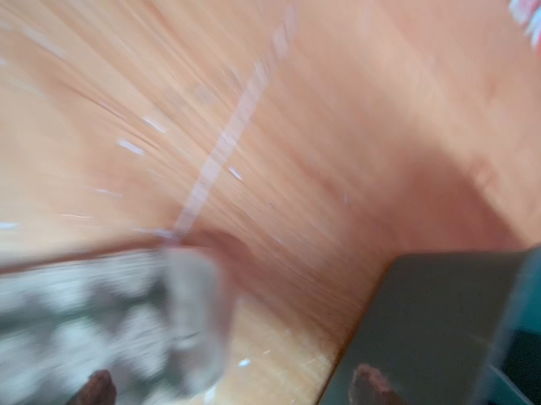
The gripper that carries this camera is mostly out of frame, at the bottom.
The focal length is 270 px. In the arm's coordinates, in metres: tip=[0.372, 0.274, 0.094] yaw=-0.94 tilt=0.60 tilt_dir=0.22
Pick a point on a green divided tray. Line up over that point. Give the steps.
Green divided tray: pixel (494, 337)
Going straight down, the gripper lands at: (199, 327)
Error right in the picture ≈ 0.118 m
Error up in the picture ≈ 0.008 m (measured in the arm's xy plane; from this camera angle, the point appears below the landing spot)
Picture right, in the arm's axes = (cos(yaw), sin(yaw)) = (cos(-0.94), sin(-0.94)) = (0.590, -0.808)
Picture up, in the arm's axes = (-sin(yaw), cos(yaw)) = (0.808, 0.590)
Move = error right × picture right + error up × picture up = 0.118 × (0.590, -0.808) + 0.008 × (0.808, 0.590) = (0.076, -0.091) m
Goal = tip + move = (0.372, 0.274) + (0.076, -0.091) = (0.448, 0.183) m
Length of the move = √(0.076² + (-0.091)²) = 0.119 m
Lined up already (within 0.02 m)? 0.119 ≥ 0.02, so no
